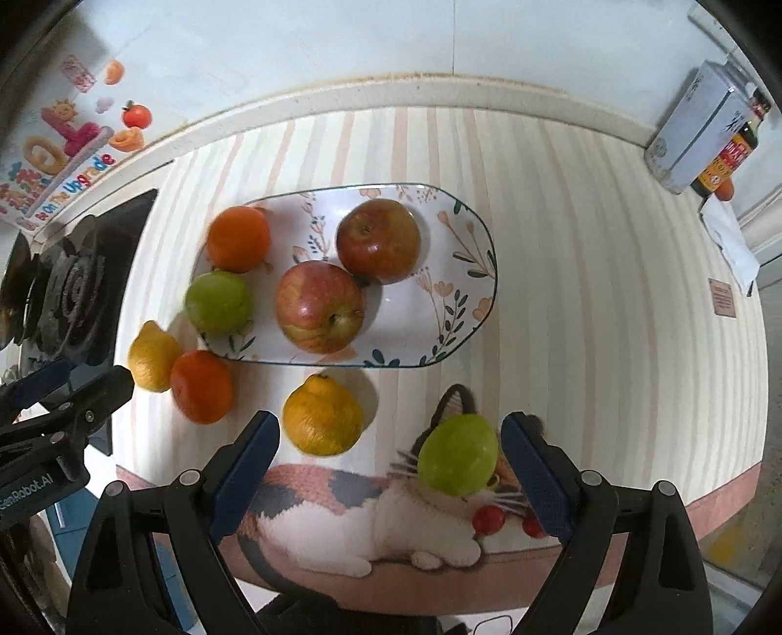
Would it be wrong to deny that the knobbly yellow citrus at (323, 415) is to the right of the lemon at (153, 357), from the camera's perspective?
yes
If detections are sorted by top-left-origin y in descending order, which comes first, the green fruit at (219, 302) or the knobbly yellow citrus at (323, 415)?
the knobbly yellow citrus
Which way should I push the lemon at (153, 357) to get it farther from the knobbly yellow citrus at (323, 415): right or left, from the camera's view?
left
